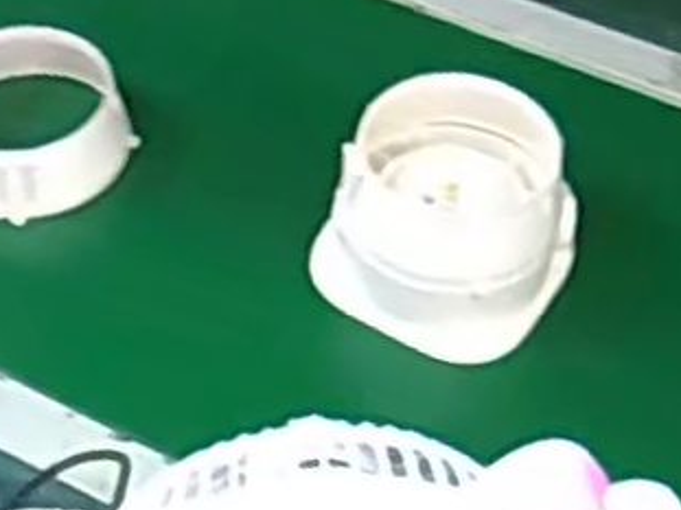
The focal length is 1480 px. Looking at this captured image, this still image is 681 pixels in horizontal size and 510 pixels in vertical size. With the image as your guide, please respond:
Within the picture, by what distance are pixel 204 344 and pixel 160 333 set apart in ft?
0.110

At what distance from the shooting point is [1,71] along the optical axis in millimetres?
917

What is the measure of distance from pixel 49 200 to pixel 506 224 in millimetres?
284

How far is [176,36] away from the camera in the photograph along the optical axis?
41.90 inches

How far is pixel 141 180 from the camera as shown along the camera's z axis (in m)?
1.061

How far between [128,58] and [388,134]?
292 mm

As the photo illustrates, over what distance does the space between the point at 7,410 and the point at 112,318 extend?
0.251 meters

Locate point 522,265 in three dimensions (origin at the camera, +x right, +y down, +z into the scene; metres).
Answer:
(0.101, 0.006, 0.831)

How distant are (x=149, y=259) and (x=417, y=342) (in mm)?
276

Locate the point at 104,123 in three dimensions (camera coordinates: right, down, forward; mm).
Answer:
(-146, -81, 907)

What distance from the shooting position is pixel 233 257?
106.6 centimetres

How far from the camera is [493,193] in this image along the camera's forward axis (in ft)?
2.779

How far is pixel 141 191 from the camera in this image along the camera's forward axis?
1.058 metres

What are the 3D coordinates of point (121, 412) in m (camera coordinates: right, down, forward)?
(-0.154, 0.111, 1.048)

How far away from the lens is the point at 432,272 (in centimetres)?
83.5

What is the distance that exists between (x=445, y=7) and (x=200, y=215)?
23.0 cm

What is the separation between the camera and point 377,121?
840 millimetres

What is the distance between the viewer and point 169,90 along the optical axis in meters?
1.062
